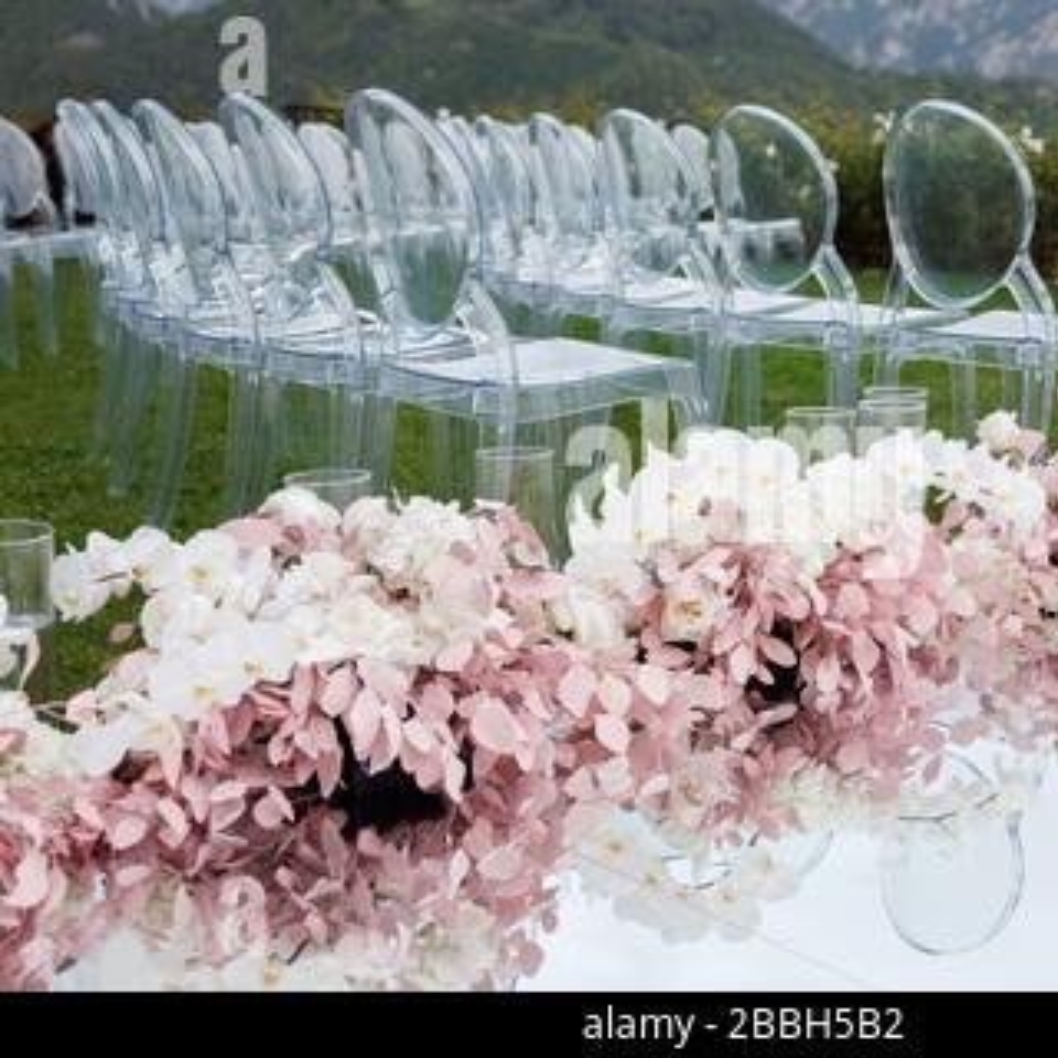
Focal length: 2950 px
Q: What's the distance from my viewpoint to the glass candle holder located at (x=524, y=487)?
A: approximately 3.54 meters
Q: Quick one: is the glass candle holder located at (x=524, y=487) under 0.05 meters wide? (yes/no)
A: no
